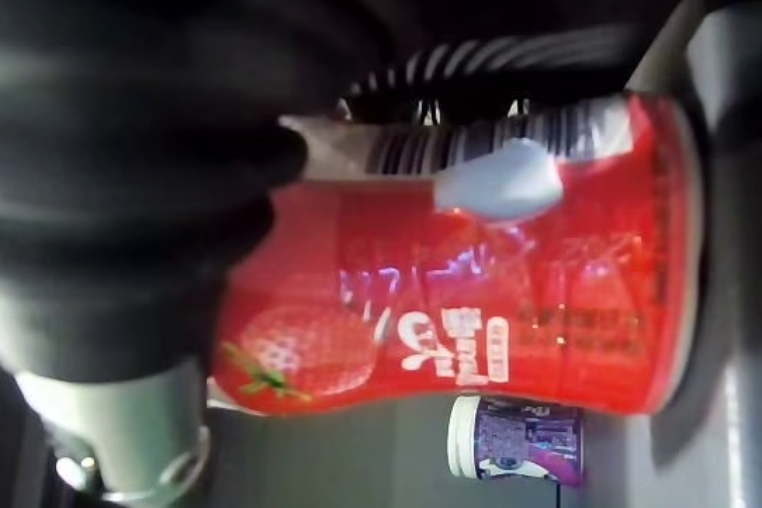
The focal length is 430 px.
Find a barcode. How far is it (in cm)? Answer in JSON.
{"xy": [591, 131], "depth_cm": 7.4}
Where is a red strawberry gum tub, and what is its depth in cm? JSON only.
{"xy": [512, 255], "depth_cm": 7.6}
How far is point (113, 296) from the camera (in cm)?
6.5
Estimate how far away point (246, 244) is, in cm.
7.2
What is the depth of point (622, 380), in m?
0.090
